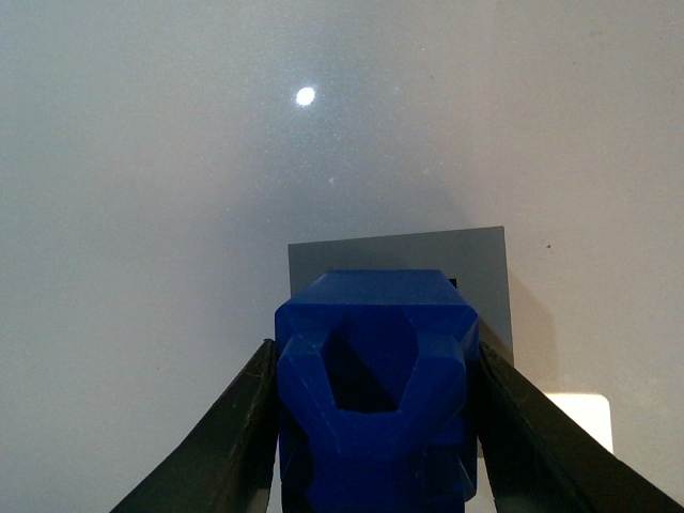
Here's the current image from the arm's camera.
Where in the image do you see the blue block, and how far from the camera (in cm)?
[374, 322], 9 cm
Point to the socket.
no socket in view
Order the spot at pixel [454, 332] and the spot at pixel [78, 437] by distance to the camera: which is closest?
the spot at pixel [454, 332]
